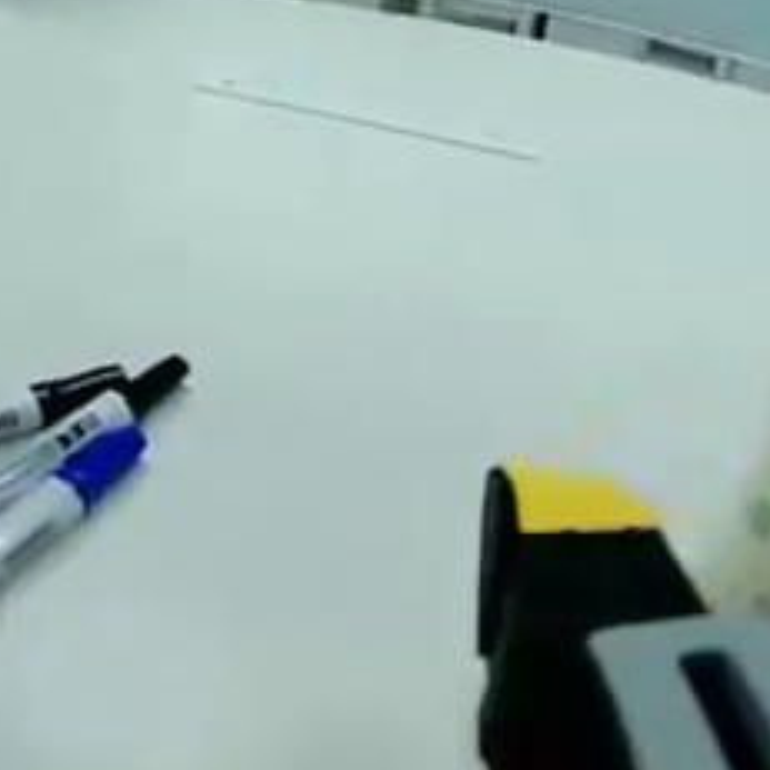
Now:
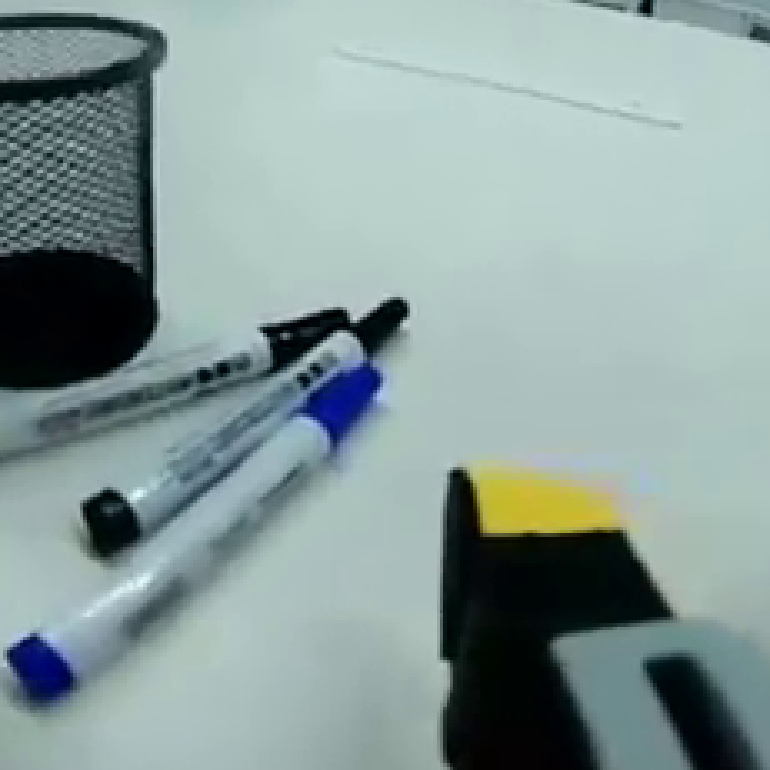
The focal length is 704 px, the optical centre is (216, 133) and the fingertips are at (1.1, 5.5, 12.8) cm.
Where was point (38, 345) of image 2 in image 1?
out of view
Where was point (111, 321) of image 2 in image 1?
out of view
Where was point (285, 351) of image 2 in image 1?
[55, 409]
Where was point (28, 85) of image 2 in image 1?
out of view
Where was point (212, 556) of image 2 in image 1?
out of view
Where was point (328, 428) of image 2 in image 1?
[80, 490]
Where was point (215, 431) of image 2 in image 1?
out of view
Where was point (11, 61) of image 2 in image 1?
out of view
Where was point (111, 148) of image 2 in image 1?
out of view
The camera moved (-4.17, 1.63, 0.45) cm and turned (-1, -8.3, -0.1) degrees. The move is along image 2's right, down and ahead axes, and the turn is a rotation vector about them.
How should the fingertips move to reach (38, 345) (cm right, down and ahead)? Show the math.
Same point in image 1: out of view, so can't triangulate
Depth by eye: about 19.9 cm
Right of the camera: about -5.3 cm
Down from the camera: about 6.3 cm
Offset = (right, down, depth) - fingertips = (-5.3, 6.3, 19.9) - (1.1, 5.5, 12.8) = (-6.4, 0.8, 7.1) cm
Would closing now pinch that exact spot? no
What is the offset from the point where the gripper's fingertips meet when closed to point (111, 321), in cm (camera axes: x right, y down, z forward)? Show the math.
Same point in image 1: out of view, so can't triangulate
Depth by eye: about 20.9 cm
Right of the camera: about -3.2 cm
Down from the camera: about 5.8 cm
Offset = (right, down, depth) - fingertips = (-3.2, 5.8, 20.9) - (1.1, 5.5, 12.8) = (-4.3, 0.3, 8.1) cm
Would closing now pinch that exact spot? no
